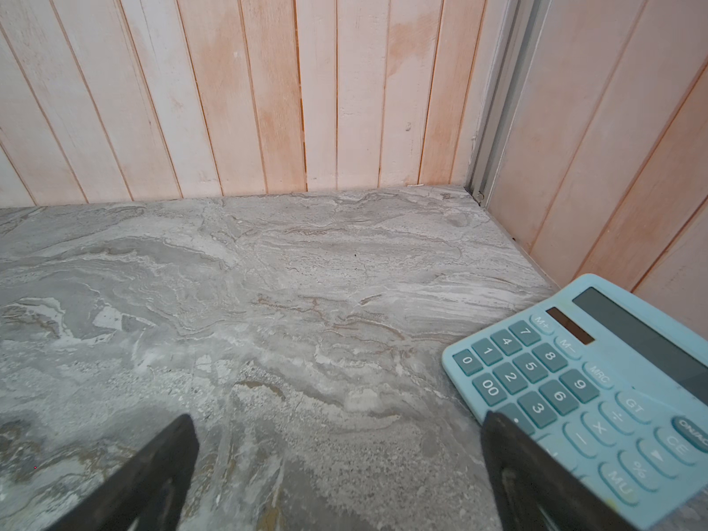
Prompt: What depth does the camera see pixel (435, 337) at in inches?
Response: 9.9 inches

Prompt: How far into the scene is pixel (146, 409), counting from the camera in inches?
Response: 7.9 inches

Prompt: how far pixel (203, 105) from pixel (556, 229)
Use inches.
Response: 18.0 inches

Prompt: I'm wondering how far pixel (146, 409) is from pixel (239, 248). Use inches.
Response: 7.1 inches

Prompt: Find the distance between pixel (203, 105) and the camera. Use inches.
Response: 15.2 inches

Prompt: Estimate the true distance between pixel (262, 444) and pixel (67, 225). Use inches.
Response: 15.7 inches

